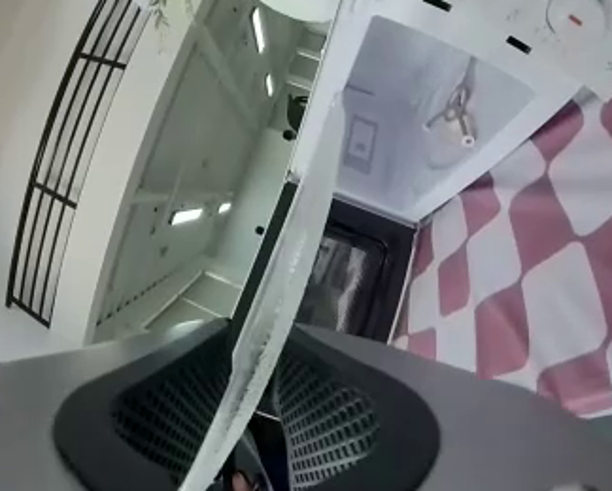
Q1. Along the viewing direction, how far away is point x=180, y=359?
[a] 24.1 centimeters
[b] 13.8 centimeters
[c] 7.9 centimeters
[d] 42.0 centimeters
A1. [c]

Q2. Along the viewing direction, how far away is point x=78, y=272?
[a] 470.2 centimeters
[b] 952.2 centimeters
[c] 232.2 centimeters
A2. [c]

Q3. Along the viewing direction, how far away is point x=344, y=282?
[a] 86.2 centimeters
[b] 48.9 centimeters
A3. [b]

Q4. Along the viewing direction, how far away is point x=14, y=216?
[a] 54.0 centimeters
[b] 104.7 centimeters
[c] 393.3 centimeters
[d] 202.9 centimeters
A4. [d]

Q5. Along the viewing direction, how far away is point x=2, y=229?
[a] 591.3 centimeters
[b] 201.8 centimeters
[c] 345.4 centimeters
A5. [b]

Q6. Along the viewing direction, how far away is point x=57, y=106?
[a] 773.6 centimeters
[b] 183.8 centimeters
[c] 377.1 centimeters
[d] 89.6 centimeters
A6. [b]

